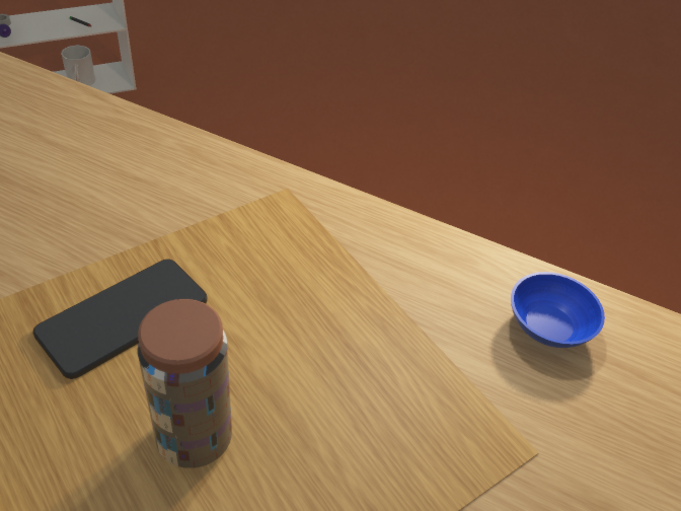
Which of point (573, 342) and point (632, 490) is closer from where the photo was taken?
point (632, 490)

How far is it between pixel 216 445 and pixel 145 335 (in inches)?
5.07

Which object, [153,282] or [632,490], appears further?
[153,282]

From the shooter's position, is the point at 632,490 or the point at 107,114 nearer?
the point at 632,490

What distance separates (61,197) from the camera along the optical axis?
0.806m

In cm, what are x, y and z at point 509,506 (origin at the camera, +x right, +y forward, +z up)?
(13.8, 59.0, -20.6)

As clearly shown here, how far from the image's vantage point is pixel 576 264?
2.010 meters

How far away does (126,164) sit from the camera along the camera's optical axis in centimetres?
85.3

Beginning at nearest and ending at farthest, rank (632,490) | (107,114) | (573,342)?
(632,490) < (573,342) < (107,114)

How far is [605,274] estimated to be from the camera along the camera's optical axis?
199.1 centimetres

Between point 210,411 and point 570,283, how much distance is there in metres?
0.397

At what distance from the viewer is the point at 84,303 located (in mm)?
691

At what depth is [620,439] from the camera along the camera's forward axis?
64.2 centimetres

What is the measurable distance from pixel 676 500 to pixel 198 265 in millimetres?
495

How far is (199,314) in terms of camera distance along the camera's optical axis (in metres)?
0.516

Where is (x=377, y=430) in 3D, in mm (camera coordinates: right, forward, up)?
(32, 628, -153)

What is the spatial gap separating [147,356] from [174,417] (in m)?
0.063

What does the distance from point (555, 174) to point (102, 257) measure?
181.9 centimetres

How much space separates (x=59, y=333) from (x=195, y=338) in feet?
0.747

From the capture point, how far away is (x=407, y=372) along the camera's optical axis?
0.674m

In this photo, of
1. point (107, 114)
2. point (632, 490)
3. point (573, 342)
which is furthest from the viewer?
point (107, 114)

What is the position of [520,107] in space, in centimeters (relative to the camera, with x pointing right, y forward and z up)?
(63.6, 254.2, 52.2)

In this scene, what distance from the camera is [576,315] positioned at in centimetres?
73.1
